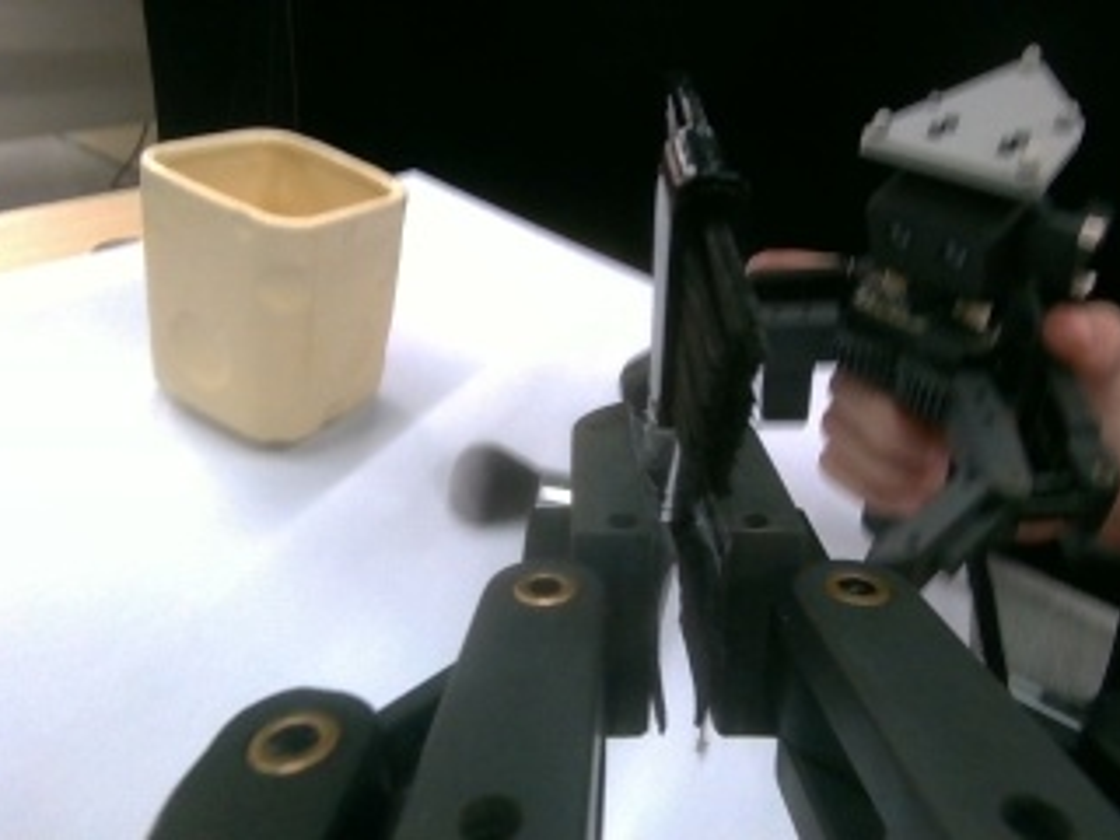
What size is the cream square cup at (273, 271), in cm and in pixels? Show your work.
Real span ≈ 13.8 cm
Endpoints: (273, 131), (273, 442)
Span in pixels = 442 - 131 = 311 px
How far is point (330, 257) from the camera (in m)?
0.289
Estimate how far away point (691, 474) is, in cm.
8.5
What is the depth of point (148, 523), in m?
0.282
